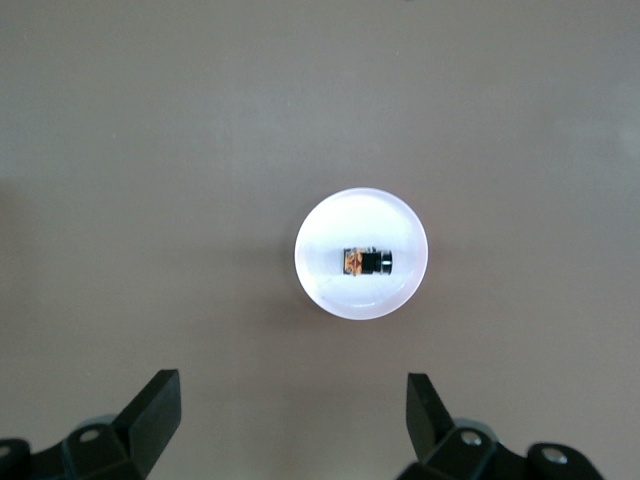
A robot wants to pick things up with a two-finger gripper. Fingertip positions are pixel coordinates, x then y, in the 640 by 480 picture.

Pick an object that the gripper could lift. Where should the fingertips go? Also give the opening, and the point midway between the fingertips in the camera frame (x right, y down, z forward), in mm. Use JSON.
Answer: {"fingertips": [[364, 240], [367, 276]], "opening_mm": 53, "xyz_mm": [62, 24, 551]}

